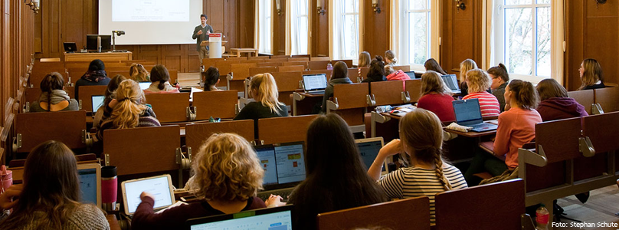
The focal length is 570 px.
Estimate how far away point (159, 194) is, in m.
2.578
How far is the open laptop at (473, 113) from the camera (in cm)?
480.9
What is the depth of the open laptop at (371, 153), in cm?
317.4
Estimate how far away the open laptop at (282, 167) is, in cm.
303.1
